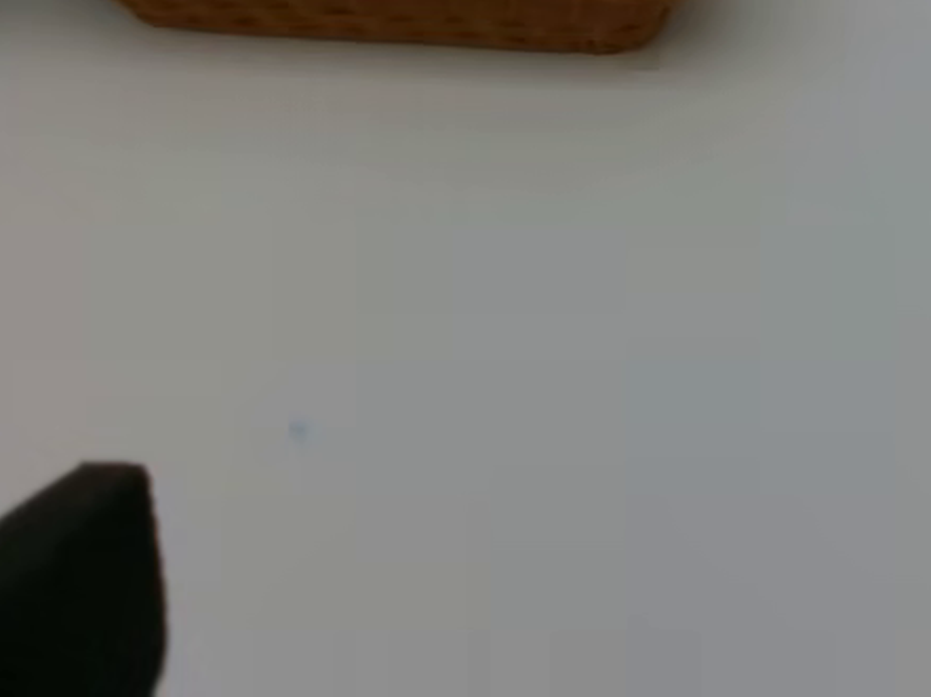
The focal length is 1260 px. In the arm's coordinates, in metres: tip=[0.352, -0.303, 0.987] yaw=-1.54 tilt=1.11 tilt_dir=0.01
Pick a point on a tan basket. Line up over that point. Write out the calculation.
Tan basket: at (371, 3)
Spot straight below the gripper: below the image
Error right in the image ~ -0.097 m
Error up in the image ~ 0.347 m
Image right, in the arm's axes = (cos(yaw), sin(yaw)) = (cos(-1.54), sin(-1.54)) = (0.031, -1.000)
Image up, in the arm's axes = (-sin(yaw), cos(yaw)) = (1.000, 0.031)
Move = error right * image right + error up * image up = -0.097 * (0.031, -1.000) + 0.347 * (1.000, 0.031) = (0.344, 0.108) m
New position = tip + move = (0.352, -0.303) + (0.344, 0.108) = (0.696, -0.195) m
Length of the move = sqrt(0.344**2 + 0.108**2) = 0.361 m
Already lined up (within 0.02 m)? 0.361 >= 0.02, so no
